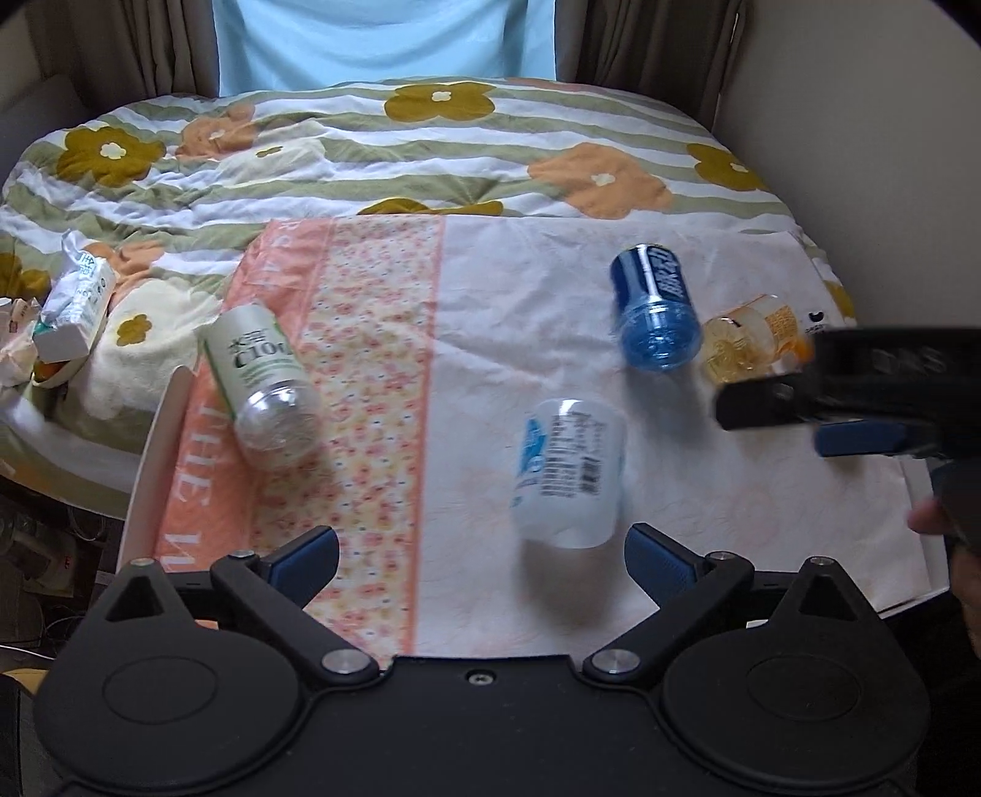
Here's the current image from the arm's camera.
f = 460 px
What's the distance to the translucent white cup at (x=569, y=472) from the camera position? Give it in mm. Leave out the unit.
236
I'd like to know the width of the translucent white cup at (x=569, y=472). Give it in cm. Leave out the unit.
6.1
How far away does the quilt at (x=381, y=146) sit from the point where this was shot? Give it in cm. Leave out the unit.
79.3
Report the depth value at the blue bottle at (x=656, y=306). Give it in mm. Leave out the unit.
297
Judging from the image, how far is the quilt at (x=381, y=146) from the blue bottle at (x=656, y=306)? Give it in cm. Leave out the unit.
76.7
